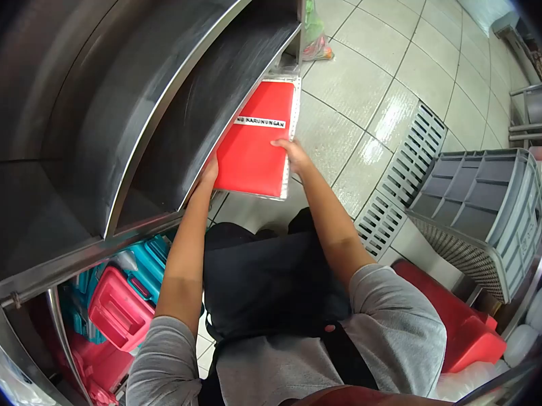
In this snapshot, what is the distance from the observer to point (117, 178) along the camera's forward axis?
0.19 m

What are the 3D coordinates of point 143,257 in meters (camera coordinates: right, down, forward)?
(-0.269, 0.116, 0.369)

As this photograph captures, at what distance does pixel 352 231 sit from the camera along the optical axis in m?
0.40

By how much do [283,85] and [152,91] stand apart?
1.347ft

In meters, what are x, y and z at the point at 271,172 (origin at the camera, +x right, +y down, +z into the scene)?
(0.001, -0.076, 0.521)

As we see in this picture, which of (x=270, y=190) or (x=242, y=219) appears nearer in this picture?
(x=270, y=190)

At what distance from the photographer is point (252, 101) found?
0.51 m

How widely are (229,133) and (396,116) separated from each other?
2.115 ft

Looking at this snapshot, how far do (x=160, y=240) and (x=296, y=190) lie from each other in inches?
18.91

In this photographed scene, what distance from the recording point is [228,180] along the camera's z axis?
1.763ft

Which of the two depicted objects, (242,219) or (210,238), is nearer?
(210,238)

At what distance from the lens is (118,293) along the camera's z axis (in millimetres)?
329

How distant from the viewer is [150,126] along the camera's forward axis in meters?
0.19

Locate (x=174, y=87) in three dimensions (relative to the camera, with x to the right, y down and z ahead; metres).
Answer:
(-0.103, -0.125, 0.182)

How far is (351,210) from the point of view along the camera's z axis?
73.9 centimetres

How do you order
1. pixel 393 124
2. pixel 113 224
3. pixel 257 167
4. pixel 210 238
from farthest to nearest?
pixel 393 124, pixel 257 167, pixel 210 238, pixel 113 224

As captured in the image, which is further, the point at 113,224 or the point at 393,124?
the point at 393,124

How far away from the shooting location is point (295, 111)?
0.50 meters

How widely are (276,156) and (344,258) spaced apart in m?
0.30

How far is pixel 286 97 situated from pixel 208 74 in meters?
0.21

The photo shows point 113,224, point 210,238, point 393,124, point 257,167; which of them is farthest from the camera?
point 393,124

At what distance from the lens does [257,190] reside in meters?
0.53

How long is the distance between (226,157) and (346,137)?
0.44 metres
